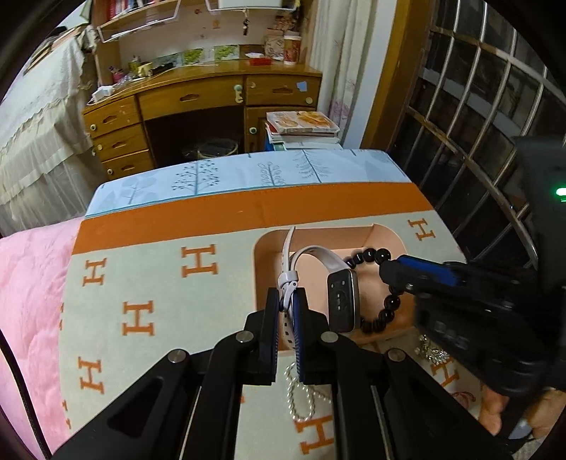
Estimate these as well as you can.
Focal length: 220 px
Q: What is the Euclidean distance between the pink tray at (263, 248) and point (299, 213)? No need to be exact. Don't use digits.
A: Ten centimetres
Q: How far from the camera would you say the pink tray at (263, 248) is? No need to be exact. Don't use digits.
A: Twenty-three centimetres
Q: How far back from the lens is point (375, 113)? No need to be exact. Don't use digits.
A: Seventy-one centimetres
Q: What distance separates point (416, 113) from the camera? No need to be exact. Don't use digits.
A: Fifty-nine centimetres
Q: What is the distance between the camera and point (299, 213)? No need to be exact. Don't use digits.
A: Thirty-one centimetres
Q: Could you estimate how far point (133, 208) is from the camera? No need to be exact. Don't use digits.
A: Thirty centimetres
Q: Is point (409, 207) located more distant from the camera compared to point (116, 144)? Reply YES or NO.
A: NO
